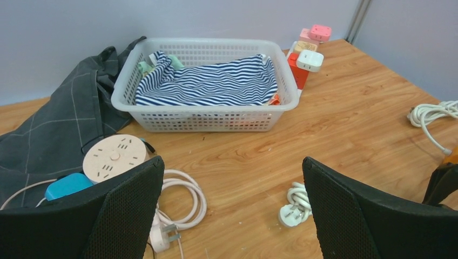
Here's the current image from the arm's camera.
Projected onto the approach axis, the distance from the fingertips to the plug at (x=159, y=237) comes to 7 mm.
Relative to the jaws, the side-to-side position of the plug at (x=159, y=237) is 98 mm to the left.
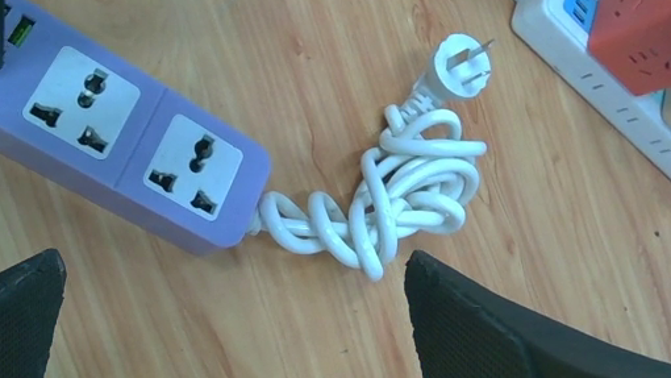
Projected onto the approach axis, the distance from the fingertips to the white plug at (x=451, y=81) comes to 152 mm.
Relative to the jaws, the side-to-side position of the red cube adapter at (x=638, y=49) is 248 mm to the right.
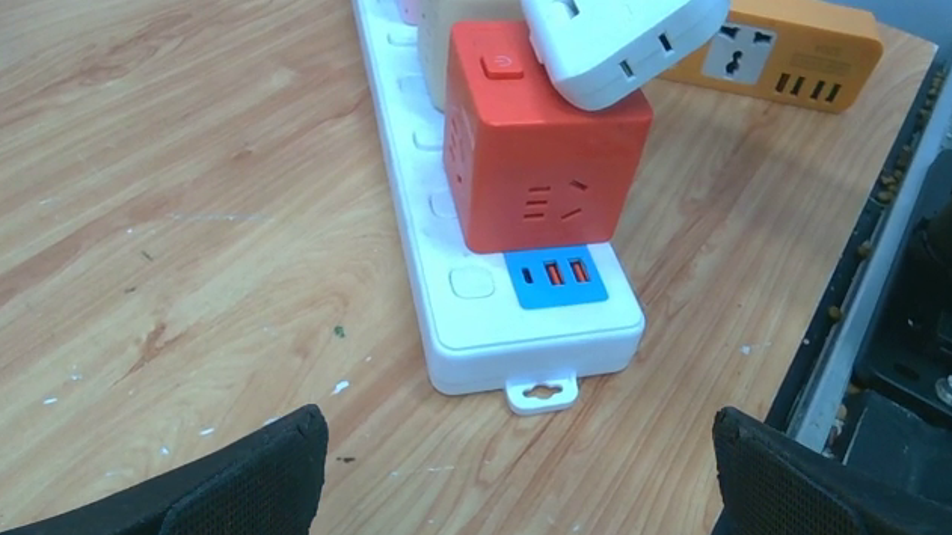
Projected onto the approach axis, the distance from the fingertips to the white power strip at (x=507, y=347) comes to 59 mm.
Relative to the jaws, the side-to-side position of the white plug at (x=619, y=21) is 27 mm to the right.
